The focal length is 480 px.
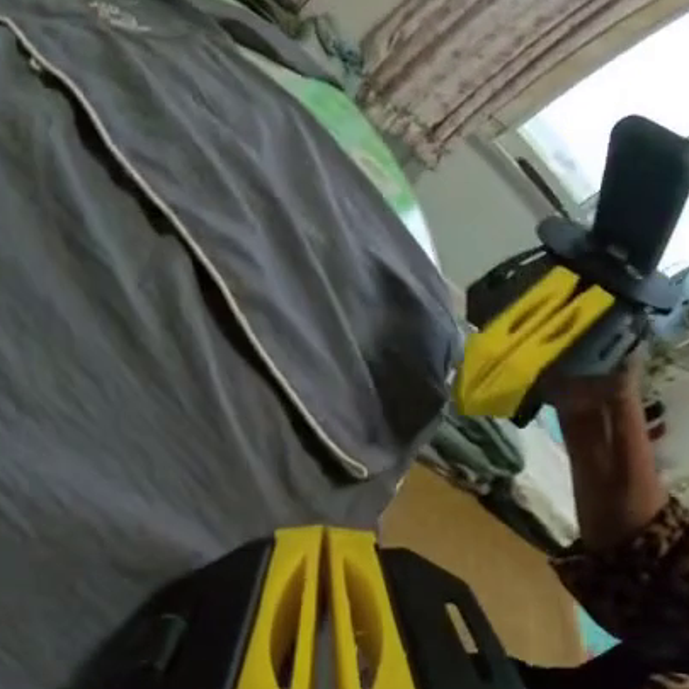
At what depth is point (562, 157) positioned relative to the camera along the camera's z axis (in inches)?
102.14

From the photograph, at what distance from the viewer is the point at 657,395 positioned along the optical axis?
3020 mm

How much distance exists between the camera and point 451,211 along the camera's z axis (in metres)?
2.564

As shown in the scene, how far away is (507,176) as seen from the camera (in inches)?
94.25

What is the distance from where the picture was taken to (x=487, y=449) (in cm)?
97.4

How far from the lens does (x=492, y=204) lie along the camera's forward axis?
2.510 meters
